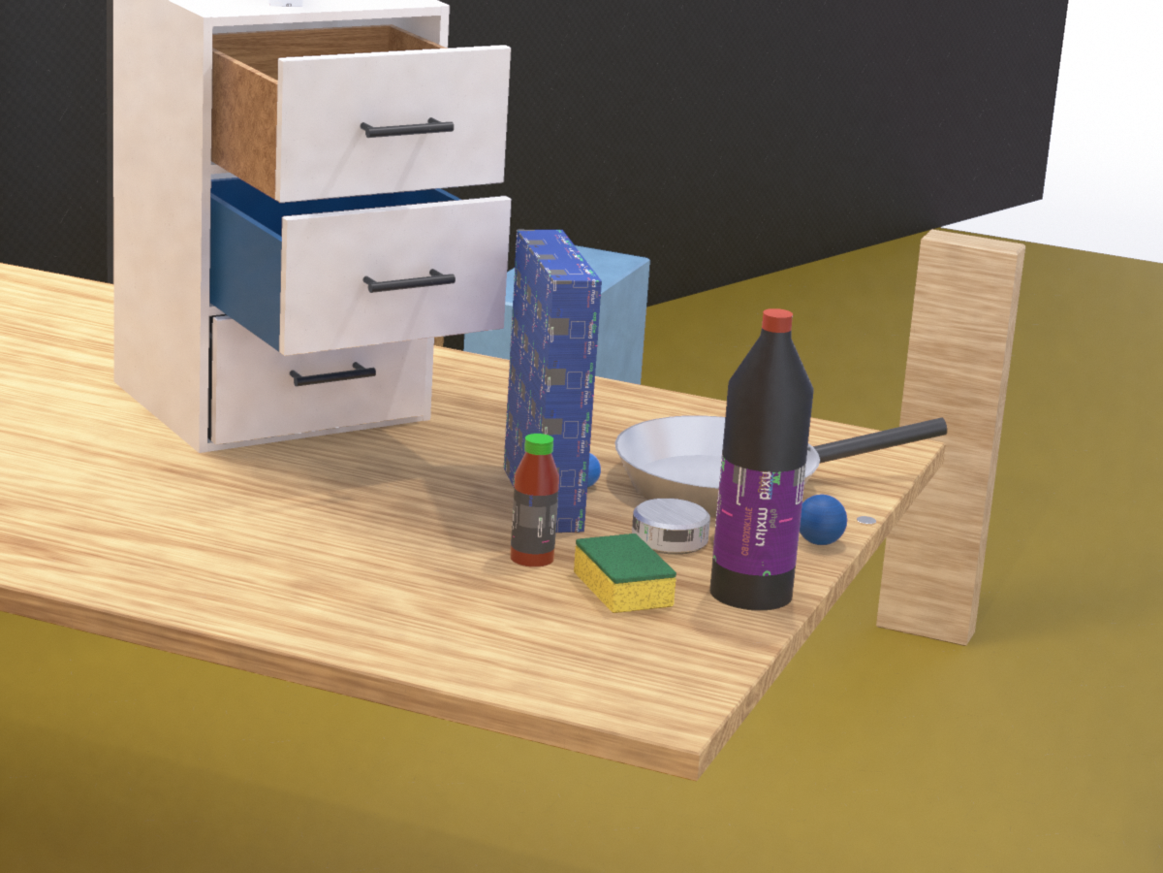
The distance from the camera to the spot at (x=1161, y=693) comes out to 436cm.
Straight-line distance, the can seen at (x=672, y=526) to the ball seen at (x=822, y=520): 17cm.
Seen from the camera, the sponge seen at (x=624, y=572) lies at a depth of 254cm.
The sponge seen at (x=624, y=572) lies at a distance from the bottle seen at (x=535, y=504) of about 14cm.
